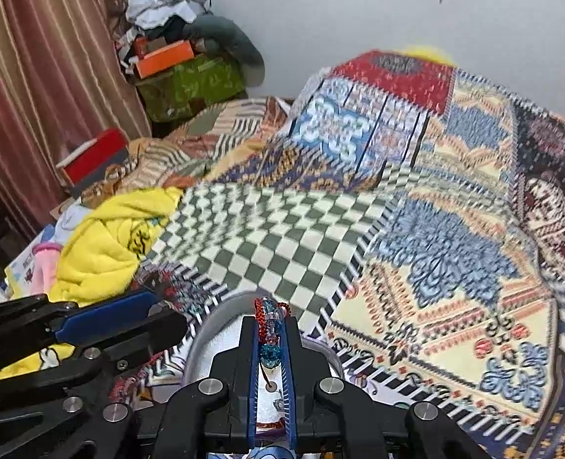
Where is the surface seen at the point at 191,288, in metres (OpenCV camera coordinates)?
(-0.078, 0.050, 0.251)

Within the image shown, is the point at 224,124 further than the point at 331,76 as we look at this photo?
Yes

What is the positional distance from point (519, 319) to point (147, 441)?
0.234 m

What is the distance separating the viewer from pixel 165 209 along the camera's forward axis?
1.497 ft

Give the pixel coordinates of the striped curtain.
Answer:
(1,74)

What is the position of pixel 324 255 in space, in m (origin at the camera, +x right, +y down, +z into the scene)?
(0.033, 0.020, 0.233)

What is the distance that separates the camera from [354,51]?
3.996 ft

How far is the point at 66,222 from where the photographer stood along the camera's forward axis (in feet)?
2.230

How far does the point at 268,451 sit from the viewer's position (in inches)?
6.00

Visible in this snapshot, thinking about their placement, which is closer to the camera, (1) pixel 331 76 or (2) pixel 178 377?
(2) pixel 178 377

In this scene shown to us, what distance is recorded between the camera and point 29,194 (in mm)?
1202

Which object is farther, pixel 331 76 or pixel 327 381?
pixel 331 76

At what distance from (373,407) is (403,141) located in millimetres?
487

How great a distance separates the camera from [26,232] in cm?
126.5

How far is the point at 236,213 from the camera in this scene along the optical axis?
32.3 centimetres

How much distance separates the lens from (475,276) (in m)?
0.190

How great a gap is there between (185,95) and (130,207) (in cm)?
111.2

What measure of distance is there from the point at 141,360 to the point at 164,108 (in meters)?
1.655
